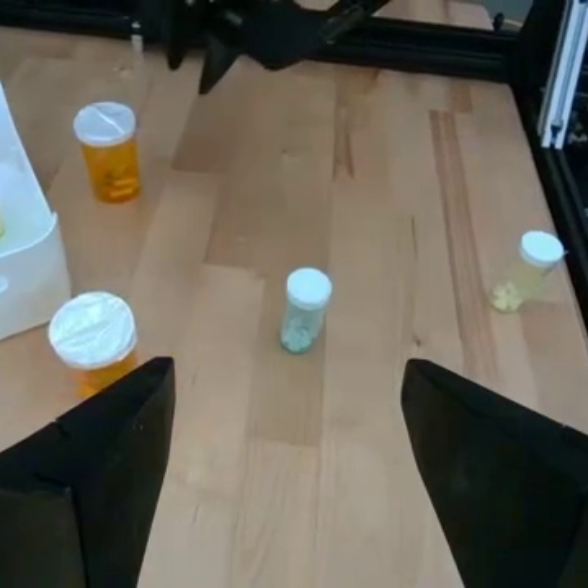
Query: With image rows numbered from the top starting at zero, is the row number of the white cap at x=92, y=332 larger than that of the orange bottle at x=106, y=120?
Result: yes
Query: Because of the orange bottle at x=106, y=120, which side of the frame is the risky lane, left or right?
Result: left
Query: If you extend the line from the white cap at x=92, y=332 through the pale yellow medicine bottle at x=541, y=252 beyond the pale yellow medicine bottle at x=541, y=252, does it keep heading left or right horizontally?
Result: right
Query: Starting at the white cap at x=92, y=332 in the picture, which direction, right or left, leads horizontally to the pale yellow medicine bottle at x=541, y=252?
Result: right
